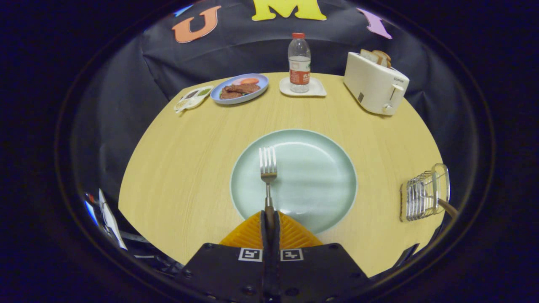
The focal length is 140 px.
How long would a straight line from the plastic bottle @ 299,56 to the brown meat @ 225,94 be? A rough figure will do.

273 mm

